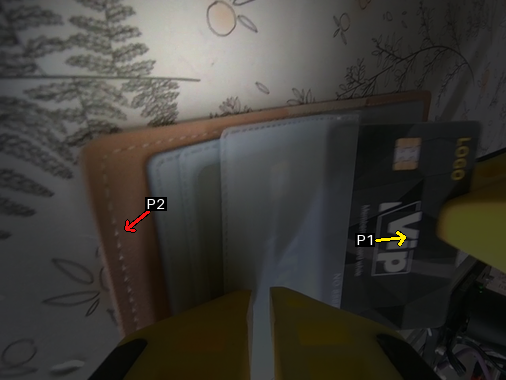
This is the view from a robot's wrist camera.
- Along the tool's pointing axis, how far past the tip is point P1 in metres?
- about 0.027 meters
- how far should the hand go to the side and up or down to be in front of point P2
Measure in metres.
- 0.030 meters to the left; 0.034 meters up
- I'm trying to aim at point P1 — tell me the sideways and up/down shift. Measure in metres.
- 0.054 meters to the right; 0.005 meters up
